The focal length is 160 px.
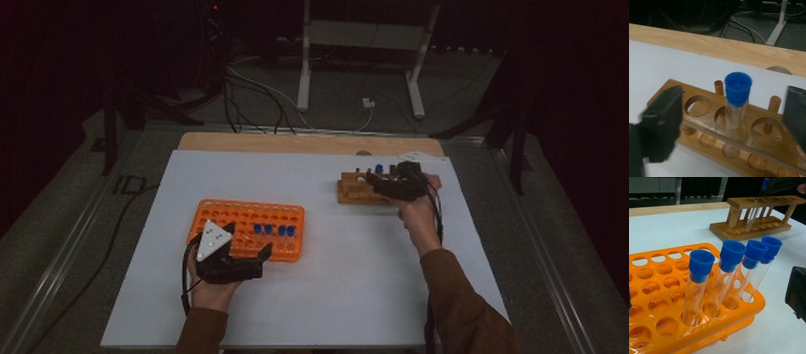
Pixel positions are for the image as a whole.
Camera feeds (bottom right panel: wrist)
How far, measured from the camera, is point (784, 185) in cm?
29.6

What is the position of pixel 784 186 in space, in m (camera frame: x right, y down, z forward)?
(0.115, -0.136, 0.297)

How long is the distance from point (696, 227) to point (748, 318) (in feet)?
0.853

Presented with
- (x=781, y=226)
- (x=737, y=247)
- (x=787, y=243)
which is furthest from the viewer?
(x=781, y=226)

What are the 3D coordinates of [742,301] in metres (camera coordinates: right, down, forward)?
(0.025, 0.037, 0.172)

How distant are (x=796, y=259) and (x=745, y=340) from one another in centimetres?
24.0

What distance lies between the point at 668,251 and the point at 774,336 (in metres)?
0.171

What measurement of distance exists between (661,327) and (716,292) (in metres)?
0.056

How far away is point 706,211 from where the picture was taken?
0.474 m

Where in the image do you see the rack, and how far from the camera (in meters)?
(647, 287), 0.157 meters

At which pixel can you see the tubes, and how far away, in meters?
(700,265), 0.100 meters

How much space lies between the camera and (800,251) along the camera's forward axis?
40.3cm

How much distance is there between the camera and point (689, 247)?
0.224 metres

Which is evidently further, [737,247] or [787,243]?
[787,243]

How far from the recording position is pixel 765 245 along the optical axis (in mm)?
133

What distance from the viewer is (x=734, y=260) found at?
11.1cm

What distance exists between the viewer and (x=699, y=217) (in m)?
0.430

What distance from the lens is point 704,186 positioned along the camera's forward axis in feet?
8.027

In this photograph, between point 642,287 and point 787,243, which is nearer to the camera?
point 642,287
